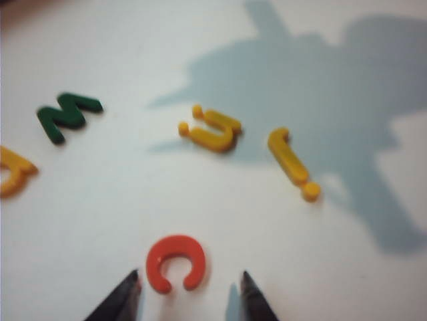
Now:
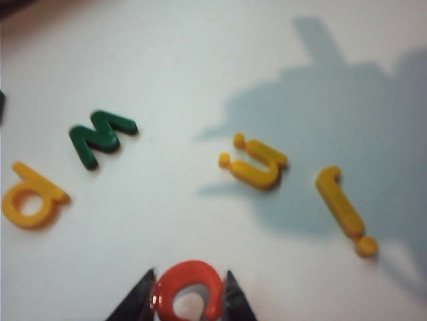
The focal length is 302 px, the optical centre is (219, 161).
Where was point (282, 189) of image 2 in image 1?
[237, 151]
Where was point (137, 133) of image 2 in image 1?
[101, 111]
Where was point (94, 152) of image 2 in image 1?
[60, 129]
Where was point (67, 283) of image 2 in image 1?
[37, 243]
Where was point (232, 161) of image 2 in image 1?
[190, 129]
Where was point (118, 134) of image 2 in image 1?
[83, 113]
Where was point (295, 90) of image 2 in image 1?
[249, 66]
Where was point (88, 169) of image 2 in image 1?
[55, 144]
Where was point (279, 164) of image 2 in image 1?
[233, 129]
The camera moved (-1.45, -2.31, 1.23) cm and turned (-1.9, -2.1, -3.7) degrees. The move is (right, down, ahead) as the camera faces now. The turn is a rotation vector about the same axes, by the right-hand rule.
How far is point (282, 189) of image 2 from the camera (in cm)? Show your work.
Same point in image 1: (237, 151)
Lens distortion: small
Corrected for the turn = (237, 151) rotated by (1.9, 2.1, 3.7) degrees = (249, 142)
Disparity in y = 142 - 189 = -47 px
Pixels from centre = 142 - 161 = -19 px
Depth = (focal length × move down - pixels from centre × move ahead) / disparity = (302 × (-2.31) - (-19) × 1.23) / (-47) = (-697.62 - (-23.37)) / (-47) = -674.25 / (-47) = 14.3 cm
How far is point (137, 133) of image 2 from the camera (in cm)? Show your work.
Same point in image 1: (101, 111)
Lens distortion: small
Corrected for the turn = (101, 111) rotated by (1.9, 2.1, 3.7) degrees = (117, 94)
Disparity in y = 94 - 133 = -39 px
Pixels from centre = 94 - 161 = -67 px
Depth = (focal length × move down - pixels from centre × move ahead) / disparity = (302 × (-2.31) - (-67) × 1.23) / (-39) = (-697.62 - (-82.41)) / (-39) = -615.21 / (-39) = 15.8 cm
